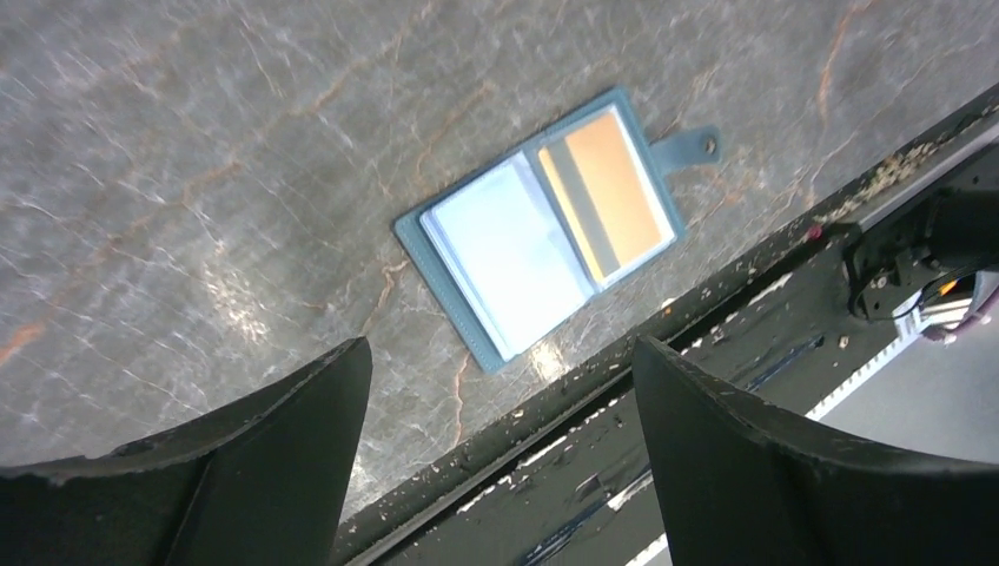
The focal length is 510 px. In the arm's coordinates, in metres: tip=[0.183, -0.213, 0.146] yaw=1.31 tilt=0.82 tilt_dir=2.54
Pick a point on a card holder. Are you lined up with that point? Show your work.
Card holder: at (465, 284)
Spot straight below the gripper: (415, 291)
Offset right in the image ≈ 0.025 m
Offset up in the image ≈ 0.004 m
Image right, in the arm's axes = (cos(yaw), sin(yaw)) = (cos(1.31), sin(1.31)) = (0.258, 0.966)
Image up, in the arm's axes = (-sin(yaw), cos(yaw)) = (-0.966, 0.258)
Move = offset right · image right + offset up · image up = 0.025 · (0.258, 0.966) + 0.004 · (-0.966, 0.258) = (0.003, 0.025) m
New position = tip + move = (0.183, -0.213) + (0.003, 0.025) = (0.186, -0.188) m
Distance to move = √(0.003² + 0.025²) = 0.025 m
Lined up (within 0.02 m)? 0.025 ≥ 0.02, so no
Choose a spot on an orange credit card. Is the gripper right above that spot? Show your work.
Orange credit card: at (606, 190)
Spot straight below the gripper: (415, 291)
Offset right in the image ≈ 0.111 m
Offset up in the image ≈ 0.056 m
Image right, in the arm's axes = (cos(yaw), sin(yaw)) = (cos(1.31), sin(1.31)) = (0.258, 0.966)
Image up, in the arm's axes = (-sin(yaw), cos(yaw)) = (-0.966, 0.258)
Move = offset right · image right + offset up · image up = 0.111 · (0.258, 0.966) + 0.056 · (-0.966, 0.258) = (-0.025, 0.122) m
New position = tip + move = (0.183, -0.213) + (-0.025, 0.122) = (0.158, -0.091) m
Distance to move = √((-0.025)² + 0.122²) = 0.125 m
Lined up (within 0.02 m)? 0.125 ≥ 0.02, so no
